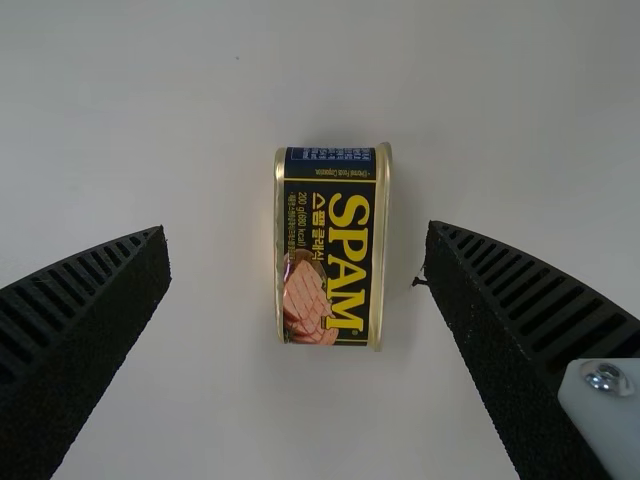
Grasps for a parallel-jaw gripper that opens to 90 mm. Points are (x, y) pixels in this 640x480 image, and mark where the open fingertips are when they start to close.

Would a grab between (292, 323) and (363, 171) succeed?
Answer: No

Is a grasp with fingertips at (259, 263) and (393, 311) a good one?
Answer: Yes

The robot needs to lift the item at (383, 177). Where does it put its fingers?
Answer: [[255, 239], [396, 243]]

